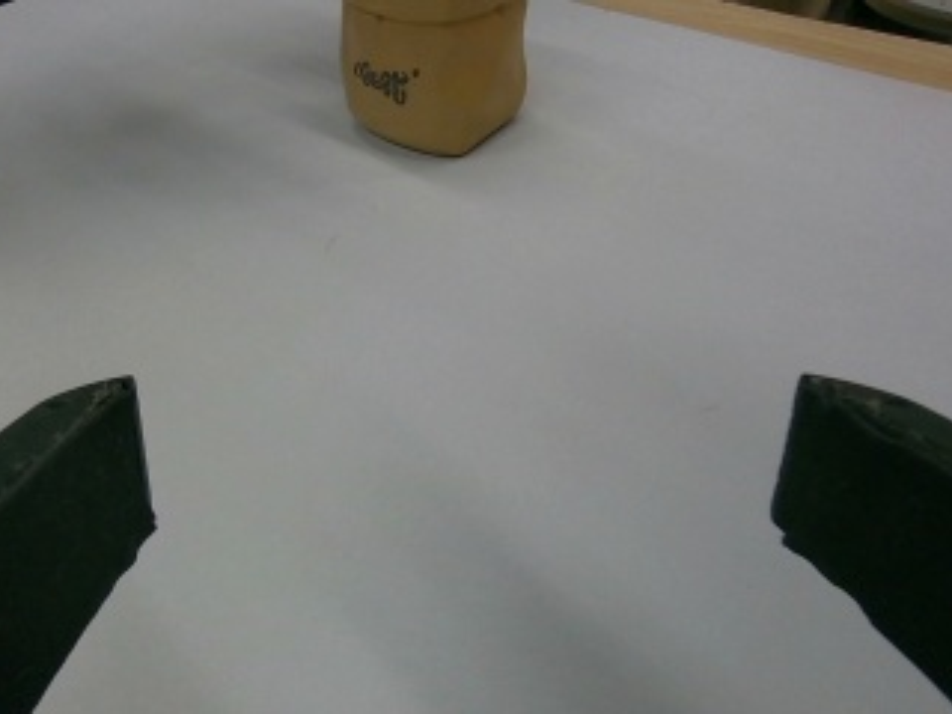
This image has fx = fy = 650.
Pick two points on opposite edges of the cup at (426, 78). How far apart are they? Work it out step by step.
Real size ≈ 8.0 cm
Edge pixels: (343, 78), (525, 78)
Size in the image = 525 - 343 = 182 px
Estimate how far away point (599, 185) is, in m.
0.260
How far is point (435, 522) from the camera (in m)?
0.168
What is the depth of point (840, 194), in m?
0.240
